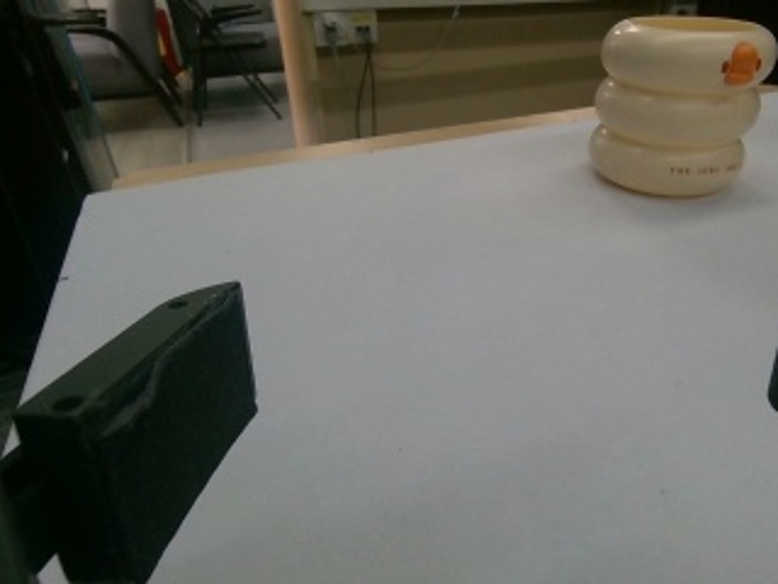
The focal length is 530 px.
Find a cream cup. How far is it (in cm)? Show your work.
Position in the image: (696, 54)
Edges: (601, 55), (776, 55)
Apparent size = 776 − 601 = 175 px
Real size ≈ 10.0 cm
Distance from the camera = focal length × real size / apparent size = 530 × 10.0 / 175 = 30.3 cm
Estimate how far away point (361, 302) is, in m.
0.252
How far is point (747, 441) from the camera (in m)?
0.179
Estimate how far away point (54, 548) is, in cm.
5.9
